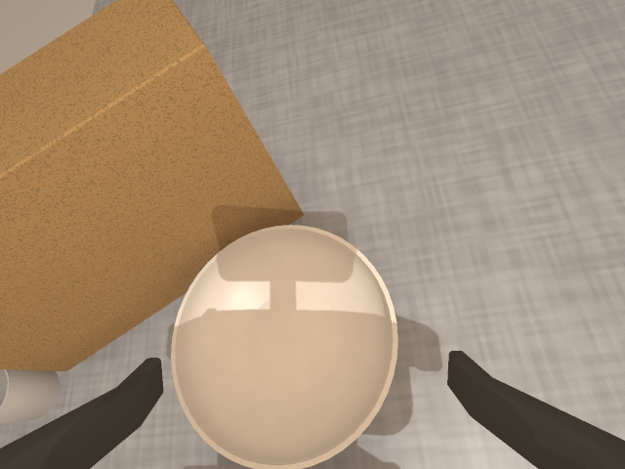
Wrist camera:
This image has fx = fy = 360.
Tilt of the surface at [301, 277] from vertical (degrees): 69
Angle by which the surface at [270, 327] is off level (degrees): 0
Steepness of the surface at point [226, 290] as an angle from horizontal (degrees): 39
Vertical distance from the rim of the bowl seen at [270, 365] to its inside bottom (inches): 1.3
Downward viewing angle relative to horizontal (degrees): 64
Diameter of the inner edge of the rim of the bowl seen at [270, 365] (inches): 5.3
